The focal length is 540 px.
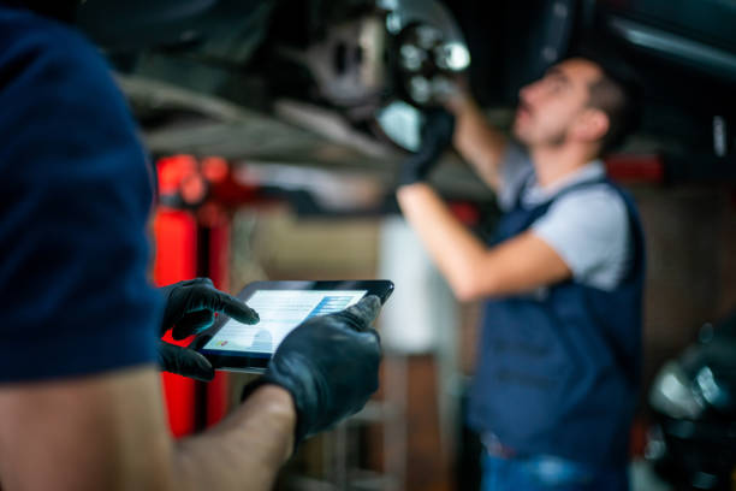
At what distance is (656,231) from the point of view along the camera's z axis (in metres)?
3.43

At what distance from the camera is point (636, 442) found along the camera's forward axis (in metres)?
3.41

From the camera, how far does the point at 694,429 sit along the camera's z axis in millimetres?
1464

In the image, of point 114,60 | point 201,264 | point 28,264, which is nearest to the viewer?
point 28,264

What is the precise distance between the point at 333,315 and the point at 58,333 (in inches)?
9.2

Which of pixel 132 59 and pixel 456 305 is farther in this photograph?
pixel 456 305

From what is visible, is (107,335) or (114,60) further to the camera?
(114,60)

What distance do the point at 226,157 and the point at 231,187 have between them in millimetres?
379

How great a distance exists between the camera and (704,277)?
150 inches

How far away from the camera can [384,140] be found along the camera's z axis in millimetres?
1219

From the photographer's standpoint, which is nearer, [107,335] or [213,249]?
[107,335]

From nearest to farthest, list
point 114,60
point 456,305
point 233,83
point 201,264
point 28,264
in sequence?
point 28,264, point 114,60, point 233,83, point 201,264, point 456,305

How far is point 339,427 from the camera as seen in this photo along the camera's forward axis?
322cm

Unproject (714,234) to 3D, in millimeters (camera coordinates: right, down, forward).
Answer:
(2441, -80, 3783)

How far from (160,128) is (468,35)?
977 millimetres

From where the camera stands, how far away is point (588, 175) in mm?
1128

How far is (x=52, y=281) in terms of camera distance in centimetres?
30

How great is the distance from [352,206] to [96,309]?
2.99m

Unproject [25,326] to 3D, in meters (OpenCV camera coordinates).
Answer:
(-0.19, 0.04, 0.30)

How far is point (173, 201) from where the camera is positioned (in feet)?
7.66

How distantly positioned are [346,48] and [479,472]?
9.07 feet

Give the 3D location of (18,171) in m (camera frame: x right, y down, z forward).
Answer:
(-0.20, -0.04, 0.30)

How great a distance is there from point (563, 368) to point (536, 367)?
0.05 meters
